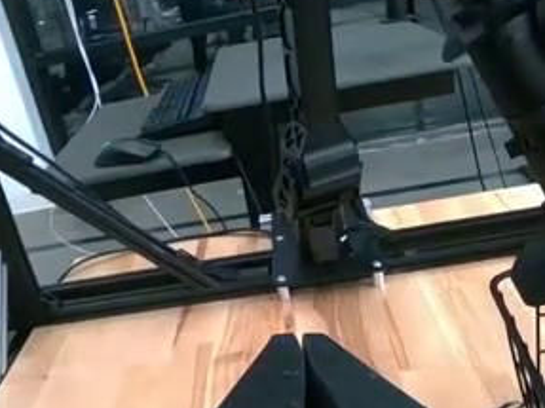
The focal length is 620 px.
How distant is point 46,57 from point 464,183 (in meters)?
2.48

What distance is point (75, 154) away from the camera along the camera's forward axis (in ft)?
3.90

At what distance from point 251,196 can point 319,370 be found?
97.2 cm

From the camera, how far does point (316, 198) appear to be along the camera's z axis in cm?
66.7

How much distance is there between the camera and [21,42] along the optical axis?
140.34 inches

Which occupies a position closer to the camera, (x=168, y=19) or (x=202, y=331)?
(x=202, y=331)

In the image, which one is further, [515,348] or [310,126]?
[310,126]

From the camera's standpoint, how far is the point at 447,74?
1.02 m

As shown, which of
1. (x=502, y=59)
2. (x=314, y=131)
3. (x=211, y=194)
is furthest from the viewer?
(x=211, y=194)

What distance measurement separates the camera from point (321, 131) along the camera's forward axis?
63.1 centimetres

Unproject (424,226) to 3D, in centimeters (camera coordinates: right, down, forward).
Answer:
(18.4, 2.9, 75.4)

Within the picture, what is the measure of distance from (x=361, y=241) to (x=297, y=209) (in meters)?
0.09

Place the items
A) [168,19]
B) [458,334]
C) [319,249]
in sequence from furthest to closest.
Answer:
[168,19] → [319,249] → [458,334]

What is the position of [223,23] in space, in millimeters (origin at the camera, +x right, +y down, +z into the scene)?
(-283, -1018, 3575)

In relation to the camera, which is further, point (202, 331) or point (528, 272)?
point (202, 331)

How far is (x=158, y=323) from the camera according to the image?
0.68m

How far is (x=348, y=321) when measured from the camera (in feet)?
2.04

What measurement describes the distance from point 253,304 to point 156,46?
3157 millimetres

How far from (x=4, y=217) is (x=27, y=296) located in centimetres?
10.0

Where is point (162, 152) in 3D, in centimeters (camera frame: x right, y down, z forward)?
(-19.4, -8.9, 108.8)

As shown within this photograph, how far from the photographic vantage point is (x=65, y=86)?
3738 millimetres

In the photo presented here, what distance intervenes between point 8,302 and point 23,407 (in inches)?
6.42

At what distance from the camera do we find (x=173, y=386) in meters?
0.57
